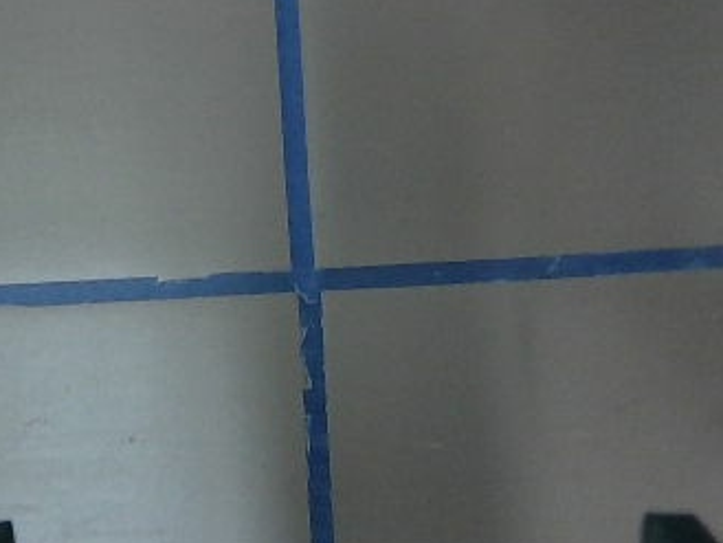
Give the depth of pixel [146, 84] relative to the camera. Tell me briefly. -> Pixel [146, 84] lies at roughly 418 mm from the camera.
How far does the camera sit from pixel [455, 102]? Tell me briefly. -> The distance from the camera to pixel [455, 102] is 432 mm.
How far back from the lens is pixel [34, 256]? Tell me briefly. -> From the lens, pixel [34, 256] is about 421 mm away.
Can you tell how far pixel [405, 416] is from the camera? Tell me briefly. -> From the lens, pixel [405, 416] is about 445 mm away.
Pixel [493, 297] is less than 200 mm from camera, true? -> no
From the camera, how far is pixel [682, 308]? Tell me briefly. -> Pixel [682, 308] appears at a camera distance of 451 mm.
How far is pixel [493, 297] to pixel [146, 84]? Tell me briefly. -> Pixel [493, 297] and pixel [146, 84] are 172 mm apart.
